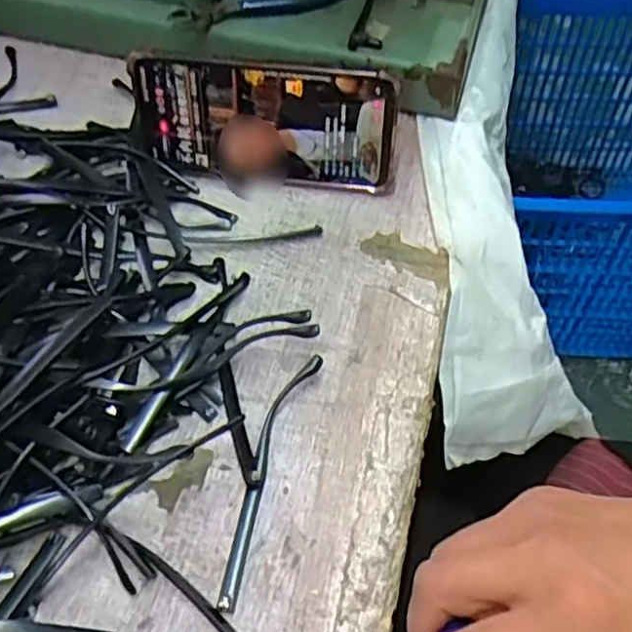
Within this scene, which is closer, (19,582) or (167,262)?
(19,582)

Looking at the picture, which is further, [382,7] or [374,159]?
[382,7]

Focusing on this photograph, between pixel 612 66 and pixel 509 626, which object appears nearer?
pixel 509 626

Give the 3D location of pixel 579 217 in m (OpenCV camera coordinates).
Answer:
(0.345, -0.128, 0.909)

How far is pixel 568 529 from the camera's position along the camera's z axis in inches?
9.58

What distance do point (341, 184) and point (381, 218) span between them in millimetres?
36

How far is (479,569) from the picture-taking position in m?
0.242

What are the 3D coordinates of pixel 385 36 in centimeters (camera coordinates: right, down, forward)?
(4.9, -19.3, 49.6)

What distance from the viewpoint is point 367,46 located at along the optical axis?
1.609 feet

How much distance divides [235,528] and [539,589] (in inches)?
6.87

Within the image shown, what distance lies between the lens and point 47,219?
0.472 metres

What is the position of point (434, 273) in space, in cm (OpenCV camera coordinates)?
(7.5, -2.6, 44.1)

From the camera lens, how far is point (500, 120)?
0.533 metres

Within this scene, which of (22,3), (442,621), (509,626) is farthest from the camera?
(22,3)

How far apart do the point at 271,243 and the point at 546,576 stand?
0.926 feet

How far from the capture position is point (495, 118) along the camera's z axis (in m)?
0.525

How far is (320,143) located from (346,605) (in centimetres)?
27.9

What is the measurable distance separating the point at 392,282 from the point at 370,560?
0.170 m

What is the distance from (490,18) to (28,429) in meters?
0.457

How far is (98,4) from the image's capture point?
0.531 m

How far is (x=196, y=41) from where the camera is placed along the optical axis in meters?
0.512

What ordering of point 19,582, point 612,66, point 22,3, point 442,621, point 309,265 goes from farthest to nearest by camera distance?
point 612,66 > point 22,3 > point 309,265 > point 19,582 > point 442,621

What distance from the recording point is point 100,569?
35.0cm
